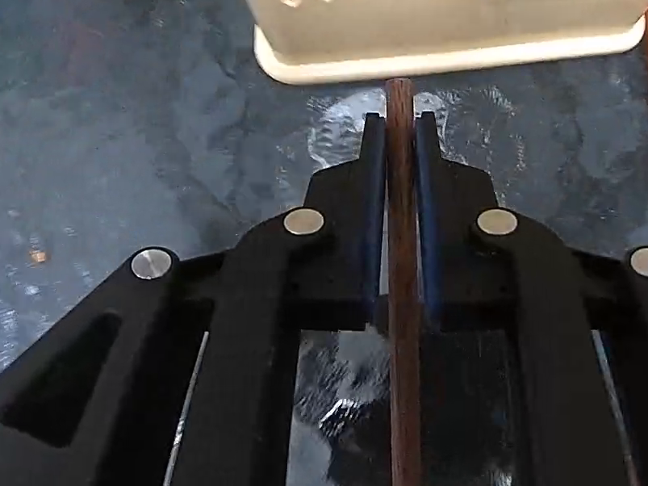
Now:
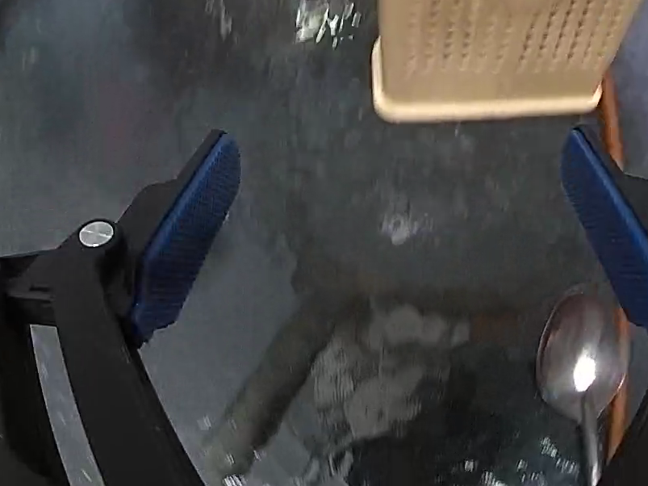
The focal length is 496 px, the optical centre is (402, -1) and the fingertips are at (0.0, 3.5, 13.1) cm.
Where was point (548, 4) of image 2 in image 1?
out of view
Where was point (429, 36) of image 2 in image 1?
out of view
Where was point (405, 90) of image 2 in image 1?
[288, 31]
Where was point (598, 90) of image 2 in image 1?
[642, 18]
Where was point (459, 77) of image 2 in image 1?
[393, 5]
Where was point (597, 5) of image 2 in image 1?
out of view
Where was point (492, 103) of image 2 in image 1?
[461, 48]
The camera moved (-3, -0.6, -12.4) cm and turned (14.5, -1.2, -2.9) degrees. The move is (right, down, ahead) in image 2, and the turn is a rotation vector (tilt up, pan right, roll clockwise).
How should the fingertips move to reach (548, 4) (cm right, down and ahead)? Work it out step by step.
In image 1: out of view, so can't triangulate
Estimated depth ~ 22.0 cm
Right of the camera ~ 6.7 cm
Down from the camera ~ 0.2 cm
From the fingertips = (right, down, depth) - fingertips = (6.7, 0.2, 22.0) - (0.0, 3.5, 13.1) = (6.7, -3.3, 8.9) cm
Is that point where the fingertips would close? no
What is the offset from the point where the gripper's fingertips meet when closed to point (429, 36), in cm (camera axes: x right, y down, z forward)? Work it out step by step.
In image 1: out of view, so can't triangulate
Estimated depth ~ 23.2 cm
Right of the camera = (x - centre x) * depth / focal length = (429 - 402) * 23.2 / 496 = 1.3 cm
Down from the camera = (y - centre y) * depth / focal length = (36 - (-1)) * 23.2 / 496 = 1.7 cm
From the fingertips = (right, down, depth) - fingertips = (1.3, 1.7, 23.2) - (0.0, 3.5, 13.1) = (1.3, -1.8, 10.1) cm
Is that point where the fingertips would close? no
